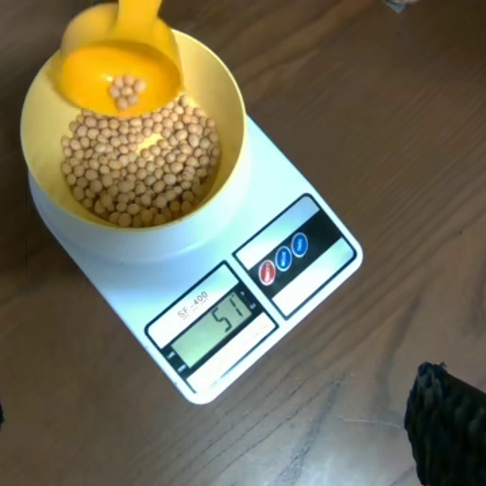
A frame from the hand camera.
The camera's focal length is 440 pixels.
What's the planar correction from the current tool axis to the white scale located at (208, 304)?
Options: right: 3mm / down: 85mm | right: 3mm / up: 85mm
right: 3mm / down: 85mm
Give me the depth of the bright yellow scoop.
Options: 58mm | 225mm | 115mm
225mm
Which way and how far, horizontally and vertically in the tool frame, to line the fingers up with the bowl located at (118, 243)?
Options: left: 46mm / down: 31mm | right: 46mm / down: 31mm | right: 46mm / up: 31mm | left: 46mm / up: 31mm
left: 46mm / down: 31mm
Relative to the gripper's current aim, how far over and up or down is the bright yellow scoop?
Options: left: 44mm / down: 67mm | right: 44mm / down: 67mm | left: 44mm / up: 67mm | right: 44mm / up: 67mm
left: 44mm / up: 67mm
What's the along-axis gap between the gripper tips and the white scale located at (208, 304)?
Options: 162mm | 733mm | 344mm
162mm
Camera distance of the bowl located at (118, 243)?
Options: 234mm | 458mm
234mm
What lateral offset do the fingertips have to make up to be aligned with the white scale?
Right: 3mm.
